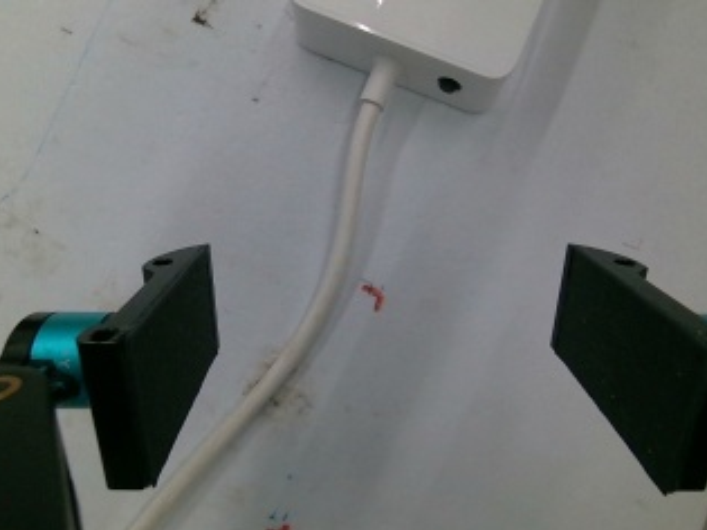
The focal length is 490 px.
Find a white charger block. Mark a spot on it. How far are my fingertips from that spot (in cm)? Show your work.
Where the fingertips would meet: pixel (387, 278), depth ~ 11.2 cm
White charger block: pixel (454, 39), depth ~ 16.9 cm
Ahead = object depth - fingertip depth = 16.9 - 11.2 = 5.7 cm
Right of the fingertips ~ 2.9 cm
Down from the fingertips ~ -8.2 cm
Straight-line distance = sqrt(ahead**2 + right**2 + down**2) = sqrt(5.7**2 + 2.9**2 + (-8.2)**2) = 10.4 cm
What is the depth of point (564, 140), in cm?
19.4
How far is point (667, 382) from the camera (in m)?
0.07
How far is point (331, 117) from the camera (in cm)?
19.8
